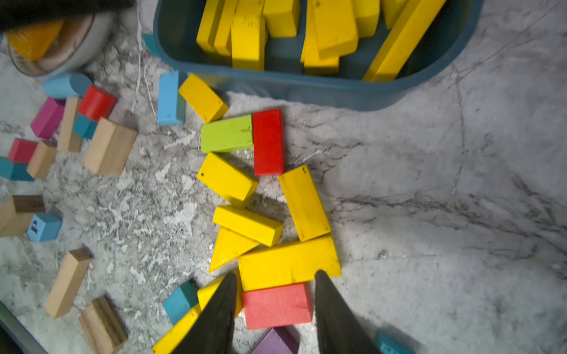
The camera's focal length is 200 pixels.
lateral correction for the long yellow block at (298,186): Right.
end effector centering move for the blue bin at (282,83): Right by 0.3 cm / up by 7.7 cm.
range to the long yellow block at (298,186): 18.3 cm.
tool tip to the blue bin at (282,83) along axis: 9.4 cm.
